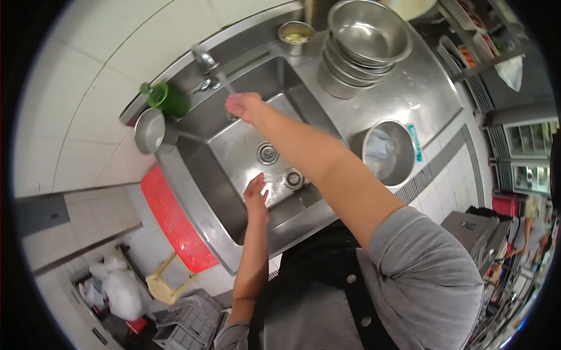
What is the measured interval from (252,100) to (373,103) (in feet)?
1.429

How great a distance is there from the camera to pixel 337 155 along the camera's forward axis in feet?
0.937

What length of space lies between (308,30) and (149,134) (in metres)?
0.685

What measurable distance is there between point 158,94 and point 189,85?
0.169 metres

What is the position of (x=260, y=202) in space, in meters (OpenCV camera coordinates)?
(-0.076, 0.078, 0.468)

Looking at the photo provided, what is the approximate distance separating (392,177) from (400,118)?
0.240 m

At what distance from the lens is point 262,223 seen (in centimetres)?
44.9

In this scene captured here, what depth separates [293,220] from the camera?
58.8cm

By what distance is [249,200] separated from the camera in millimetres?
464

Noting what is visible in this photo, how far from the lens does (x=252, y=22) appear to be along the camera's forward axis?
15.84 inches

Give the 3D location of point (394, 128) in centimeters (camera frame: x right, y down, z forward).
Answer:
(39.5, -16.5, 57.8)

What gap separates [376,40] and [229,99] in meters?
0.459

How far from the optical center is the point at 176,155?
561mm

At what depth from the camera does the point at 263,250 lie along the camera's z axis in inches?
17.29

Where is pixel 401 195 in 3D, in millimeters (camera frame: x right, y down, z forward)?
(1084, 220, 1499)

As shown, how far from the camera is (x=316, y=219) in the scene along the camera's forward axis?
590mm

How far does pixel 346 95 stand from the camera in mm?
570

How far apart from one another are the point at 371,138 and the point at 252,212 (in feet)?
1.397
